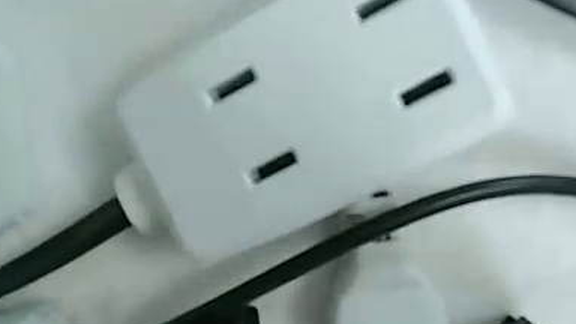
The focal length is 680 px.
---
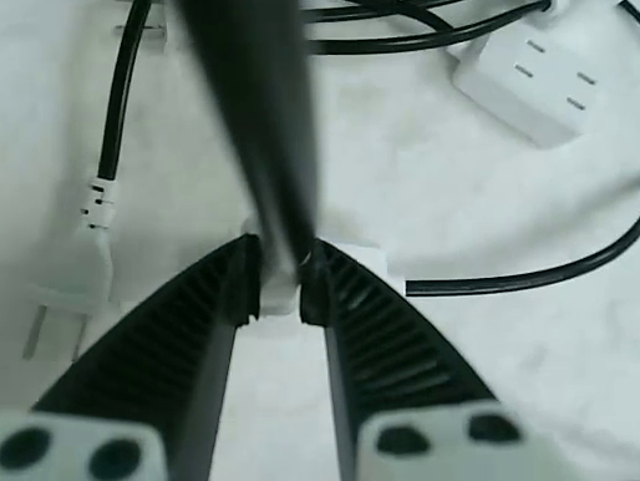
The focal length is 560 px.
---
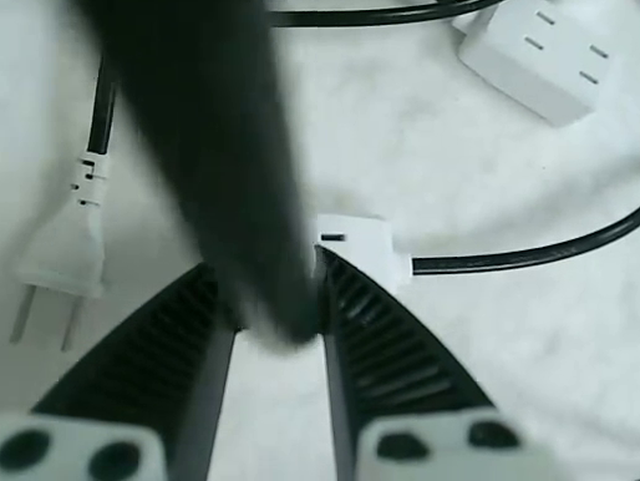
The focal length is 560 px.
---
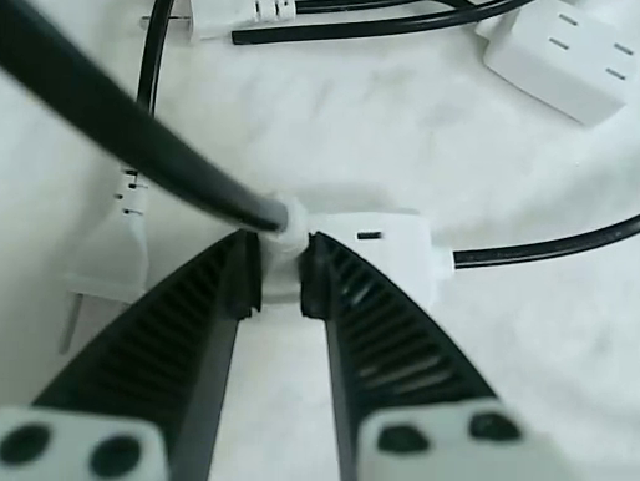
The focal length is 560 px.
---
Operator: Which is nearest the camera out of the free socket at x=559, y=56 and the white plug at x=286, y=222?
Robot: white plug
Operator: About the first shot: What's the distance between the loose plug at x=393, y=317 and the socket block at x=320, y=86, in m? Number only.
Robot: 0.041
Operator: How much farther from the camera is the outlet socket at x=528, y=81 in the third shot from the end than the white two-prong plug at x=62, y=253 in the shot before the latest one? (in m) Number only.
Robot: 0.044
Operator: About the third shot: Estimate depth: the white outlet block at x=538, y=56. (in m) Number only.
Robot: 0.191
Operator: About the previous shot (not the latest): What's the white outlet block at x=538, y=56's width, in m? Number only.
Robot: 0.034
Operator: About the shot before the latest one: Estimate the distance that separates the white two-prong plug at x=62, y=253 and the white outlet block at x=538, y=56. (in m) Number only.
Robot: 0.163
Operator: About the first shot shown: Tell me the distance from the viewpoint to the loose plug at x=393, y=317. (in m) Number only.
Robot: 0.113
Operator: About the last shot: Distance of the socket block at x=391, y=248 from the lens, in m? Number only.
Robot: 0.161
